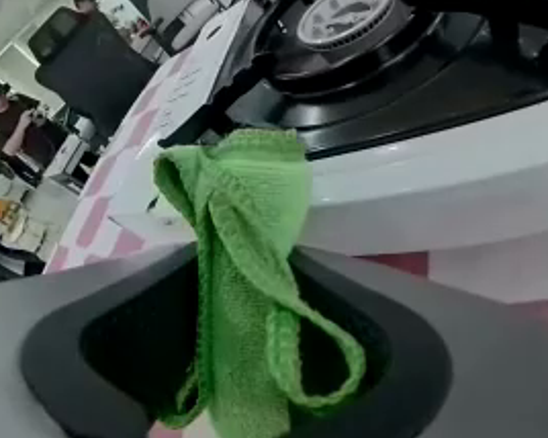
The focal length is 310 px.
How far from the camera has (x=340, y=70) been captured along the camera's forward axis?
0.134 metres

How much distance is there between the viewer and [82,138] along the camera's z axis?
1.855 metres

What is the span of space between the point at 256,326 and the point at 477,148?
0.086 metres

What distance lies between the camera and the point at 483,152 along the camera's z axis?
0.294 feet

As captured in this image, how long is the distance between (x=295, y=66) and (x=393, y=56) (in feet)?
0.190

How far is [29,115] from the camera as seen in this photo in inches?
72.34

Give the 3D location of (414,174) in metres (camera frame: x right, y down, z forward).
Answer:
(0.048, -0.013, 0.102)

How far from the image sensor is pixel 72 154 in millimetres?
1982

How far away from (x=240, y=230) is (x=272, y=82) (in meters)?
0.110

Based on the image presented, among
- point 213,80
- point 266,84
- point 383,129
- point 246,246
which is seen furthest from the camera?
point 213,80

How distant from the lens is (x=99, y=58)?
132.2 cm

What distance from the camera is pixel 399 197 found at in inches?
4.14

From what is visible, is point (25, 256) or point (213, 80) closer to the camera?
point (213, 80)

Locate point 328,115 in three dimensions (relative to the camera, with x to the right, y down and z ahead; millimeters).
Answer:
(26, -47, 138)

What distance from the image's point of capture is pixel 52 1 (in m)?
4.059

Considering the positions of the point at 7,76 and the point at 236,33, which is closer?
the point at 236,33

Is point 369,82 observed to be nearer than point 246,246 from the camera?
No

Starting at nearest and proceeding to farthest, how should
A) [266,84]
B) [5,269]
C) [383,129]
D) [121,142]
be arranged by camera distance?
[383,129] < [266,84] < [121,142] < [5,269]

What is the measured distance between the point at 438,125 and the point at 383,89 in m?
0.036

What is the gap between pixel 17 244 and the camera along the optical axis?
3279 millimetres

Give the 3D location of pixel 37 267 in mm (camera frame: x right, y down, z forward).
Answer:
(-1172, 332, 1403)

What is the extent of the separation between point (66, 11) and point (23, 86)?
17.068 feet

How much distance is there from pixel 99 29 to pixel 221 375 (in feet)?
5.902
